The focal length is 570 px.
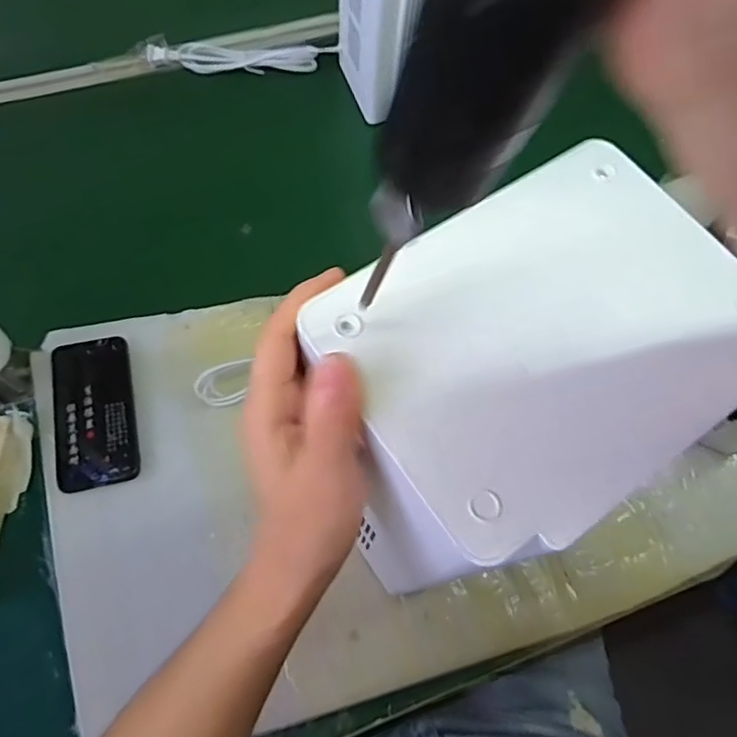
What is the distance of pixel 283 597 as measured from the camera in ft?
0.872

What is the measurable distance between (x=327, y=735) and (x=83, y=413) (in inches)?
15.00

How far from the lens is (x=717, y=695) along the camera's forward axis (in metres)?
1.161

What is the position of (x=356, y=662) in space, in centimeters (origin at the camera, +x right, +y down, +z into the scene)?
(-1.1, 26.5, 51.8)

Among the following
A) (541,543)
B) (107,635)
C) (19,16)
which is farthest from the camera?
(19,16)

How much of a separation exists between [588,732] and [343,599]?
297 millimetres

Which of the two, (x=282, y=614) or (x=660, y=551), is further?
(x=660, y=551)

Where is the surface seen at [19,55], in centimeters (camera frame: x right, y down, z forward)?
(-51.4, -46.1, 84.4)

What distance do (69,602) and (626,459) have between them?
0.508 m

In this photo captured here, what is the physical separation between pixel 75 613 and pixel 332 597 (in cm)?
23.4

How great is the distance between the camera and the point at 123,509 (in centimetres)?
55.7

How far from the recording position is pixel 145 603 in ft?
1.745

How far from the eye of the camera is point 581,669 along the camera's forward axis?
60.9cm

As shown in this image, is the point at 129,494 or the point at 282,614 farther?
the point at 129,494

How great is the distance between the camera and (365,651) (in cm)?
52.2

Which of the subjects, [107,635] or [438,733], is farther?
[438,733]

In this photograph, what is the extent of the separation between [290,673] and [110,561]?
198 millimetres

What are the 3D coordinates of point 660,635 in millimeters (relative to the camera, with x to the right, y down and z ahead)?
(627, 572, 1230)

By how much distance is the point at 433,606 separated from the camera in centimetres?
54.0

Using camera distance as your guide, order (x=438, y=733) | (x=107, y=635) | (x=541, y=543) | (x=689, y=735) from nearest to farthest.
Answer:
(x=541, y=543)
(x=107, y=635)
(x=438, y=733)
(x=689, y=735)

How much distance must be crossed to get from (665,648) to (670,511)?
84.8 cm

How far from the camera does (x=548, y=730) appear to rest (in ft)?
1.872

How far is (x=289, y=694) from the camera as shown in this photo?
0.504 m
